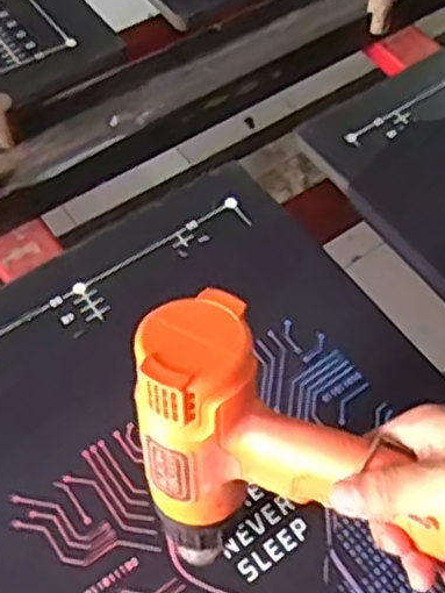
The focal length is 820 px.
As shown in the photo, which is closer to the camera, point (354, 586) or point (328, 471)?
point (328, 471)

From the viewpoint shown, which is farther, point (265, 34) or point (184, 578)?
point (265, 34)

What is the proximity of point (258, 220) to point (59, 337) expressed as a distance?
20.5cm

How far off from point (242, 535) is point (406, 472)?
24.7 cm

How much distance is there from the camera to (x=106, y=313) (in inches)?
27.62

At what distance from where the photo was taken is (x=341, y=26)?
2.907 ft

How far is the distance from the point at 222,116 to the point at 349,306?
244 millimetres

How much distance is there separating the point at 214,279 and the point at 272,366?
94mm

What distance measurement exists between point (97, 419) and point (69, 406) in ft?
0.085

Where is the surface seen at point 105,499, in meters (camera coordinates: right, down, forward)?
(-0.087, 0.149, 0.618)

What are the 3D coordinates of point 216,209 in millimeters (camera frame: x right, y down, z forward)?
(-5, -81, 767)

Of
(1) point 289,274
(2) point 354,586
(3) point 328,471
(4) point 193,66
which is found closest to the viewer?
(3) point 328,471

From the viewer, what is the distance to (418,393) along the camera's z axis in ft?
2.157

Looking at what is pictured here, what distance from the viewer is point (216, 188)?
782 mm

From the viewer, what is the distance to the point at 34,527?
603mm

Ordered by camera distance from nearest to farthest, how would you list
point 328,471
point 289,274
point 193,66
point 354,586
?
point 328,471, point 354,586, point 289,274, point 193,66

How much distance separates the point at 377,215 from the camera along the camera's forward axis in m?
0.771

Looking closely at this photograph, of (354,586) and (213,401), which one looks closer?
(213,401)

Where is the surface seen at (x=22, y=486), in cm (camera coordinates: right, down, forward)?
(-14.7, 14.0, 61.9)

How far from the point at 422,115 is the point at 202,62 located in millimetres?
236

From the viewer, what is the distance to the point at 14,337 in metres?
0.690

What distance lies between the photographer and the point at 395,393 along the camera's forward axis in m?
0.659

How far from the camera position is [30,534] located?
1.968ft
